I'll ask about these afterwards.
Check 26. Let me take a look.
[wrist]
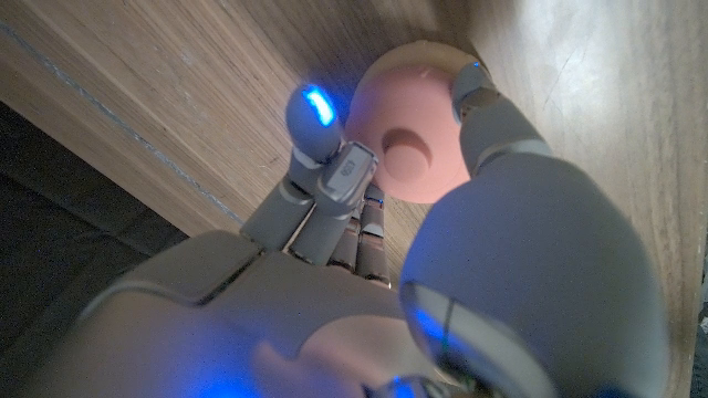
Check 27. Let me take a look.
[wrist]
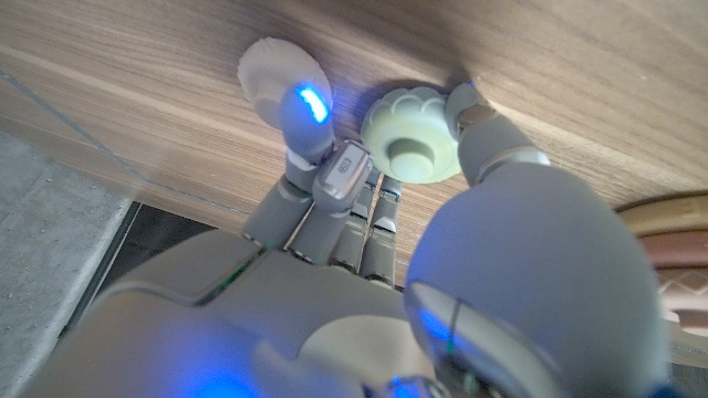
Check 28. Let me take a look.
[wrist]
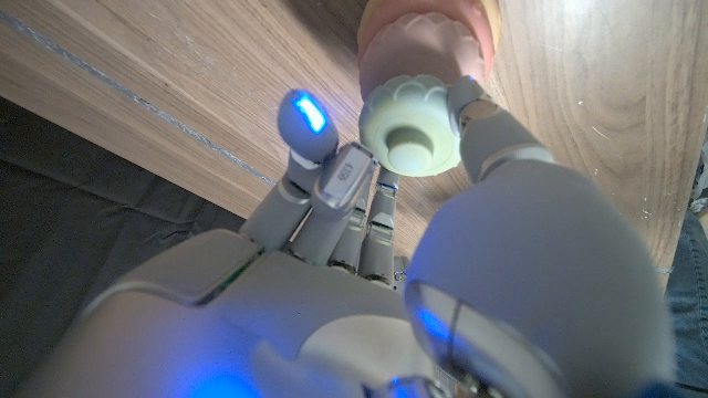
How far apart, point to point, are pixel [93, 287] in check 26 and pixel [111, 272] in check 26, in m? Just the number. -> 0.033
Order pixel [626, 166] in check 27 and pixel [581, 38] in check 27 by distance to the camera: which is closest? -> pixel [581, 38] in check 27
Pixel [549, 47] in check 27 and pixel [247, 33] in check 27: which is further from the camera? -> pixel [247, 33] in check 27
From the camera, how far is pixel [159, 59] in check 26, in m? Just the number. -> 0.214
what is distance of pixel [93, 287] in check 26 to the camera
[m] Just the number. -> 0.455
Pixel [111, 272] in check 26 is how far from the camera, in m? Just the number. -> 0.476
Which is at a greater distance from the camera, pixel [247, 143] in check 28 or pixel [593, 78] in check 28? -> pixel [247, 143] in check 28
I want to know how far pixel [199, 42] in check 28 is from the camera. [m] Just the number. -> 0.220
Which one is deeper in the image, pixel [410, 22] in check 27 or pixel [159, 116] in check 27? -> pixel [159, 116] in check 27
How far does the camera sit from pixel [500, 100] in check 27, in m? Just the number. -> 0.121
